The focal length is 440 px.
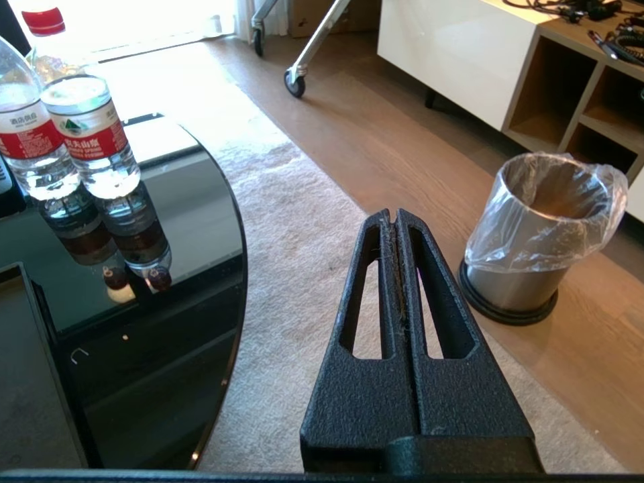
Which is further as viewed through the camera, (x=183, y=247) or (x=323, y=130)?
(x=323, y=130)

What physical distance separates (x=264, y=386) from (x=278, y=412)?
60 mm

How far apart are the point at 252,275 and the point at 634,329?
0.85 m

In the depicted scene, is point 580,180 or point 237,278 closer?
point 237,278

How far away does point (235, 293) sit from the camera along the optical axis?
441 mm

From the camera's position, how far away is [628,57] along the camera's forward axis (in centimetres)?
86.9

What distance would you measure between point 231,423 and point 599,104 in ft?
3.53

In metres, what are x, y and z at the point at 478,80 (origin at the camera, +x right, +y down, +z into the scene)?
(0.451, -0.465, 1.245)

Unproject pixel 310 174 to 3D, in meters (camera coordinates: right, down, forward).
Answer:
(-0.031, -0.192, 1.272)

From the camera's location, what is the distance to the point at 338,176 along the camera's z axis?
127.2 cm

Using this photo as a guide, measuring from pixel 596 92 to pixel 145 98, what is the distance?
1353 mm

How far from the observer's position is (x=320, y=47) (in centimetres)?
185.6

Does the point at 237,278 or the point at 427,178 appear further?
the point at 427,178

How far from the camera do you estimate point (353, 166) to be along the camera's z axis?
130.5cm

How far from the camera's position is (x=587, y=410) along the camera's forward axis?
0.79m

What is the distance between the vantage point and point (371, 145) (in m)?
1.38

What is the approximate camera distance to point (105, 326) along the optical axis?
0.42 metres

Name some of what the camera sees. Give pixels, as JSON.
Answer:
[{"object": "black glass worktop", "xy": [180, 201]}]
